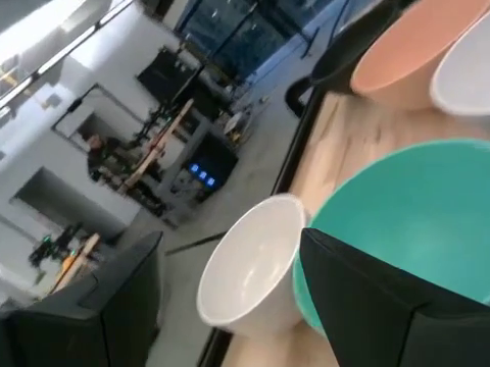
depth from camera for the turquoise bowl at (422, 224)
In mm, please. Answer in JSON.
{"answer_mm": 251}
Gripper needs to go left or right to reach the turquoise bowl at (422, 224)? Answer in JSON.
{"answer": "right"}
